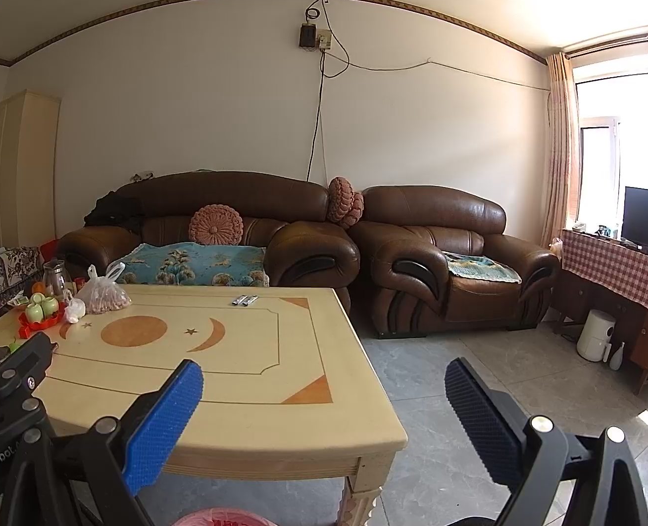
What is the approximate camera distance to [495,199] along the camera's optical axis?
2493 mm

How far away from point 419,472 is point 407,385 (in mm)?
510

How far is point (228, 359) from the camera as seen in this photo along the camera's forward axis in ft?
2.16

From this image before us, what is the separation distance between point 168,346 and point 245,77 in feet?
7.26

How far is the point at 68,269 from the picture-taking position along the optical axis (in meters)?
1.40

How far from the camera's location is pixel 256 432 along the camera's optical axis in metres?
0.45

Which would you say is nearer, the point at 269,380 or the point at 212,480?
the point at 269,380

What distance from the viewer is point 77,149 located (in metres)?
1.99

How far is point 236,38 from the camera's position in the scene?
196.5 cm

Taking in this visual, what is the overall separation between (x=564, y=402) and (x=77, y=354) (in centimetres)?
195.8

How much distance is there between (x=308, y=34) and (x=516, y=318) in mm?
2717

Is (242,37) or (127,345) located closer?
(127,345)

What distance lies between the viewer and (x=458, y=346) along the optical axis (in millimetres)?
1660

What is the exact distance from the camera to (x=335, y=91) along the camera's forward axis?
2.17 metres

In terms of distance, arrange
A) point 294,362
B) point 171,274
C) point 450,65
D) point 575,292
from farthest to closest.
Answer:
point 450,65, point 575,292, point 171,274, point 294,362

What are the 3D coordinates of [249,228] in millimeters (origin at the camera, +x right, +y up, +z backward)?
(-496, 233, -1977)

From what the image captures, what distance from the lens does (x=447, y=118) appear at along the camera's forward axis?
2295 millimetres

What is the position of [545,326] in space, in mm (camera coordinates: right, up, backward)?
(1763, -486, -1909)

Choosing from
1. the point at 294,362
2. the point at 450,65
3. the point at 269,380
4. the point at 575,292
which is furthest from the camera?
the point at 450,65

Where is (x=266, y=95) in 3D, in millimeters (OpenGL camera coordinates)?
(-455, 1332, -2119)

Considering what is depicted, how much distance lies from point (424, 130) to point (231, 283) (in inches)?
77.67

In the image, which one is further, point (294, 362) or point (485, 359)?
point (485, 359)

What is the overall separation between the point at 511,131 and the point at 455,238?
1.40m
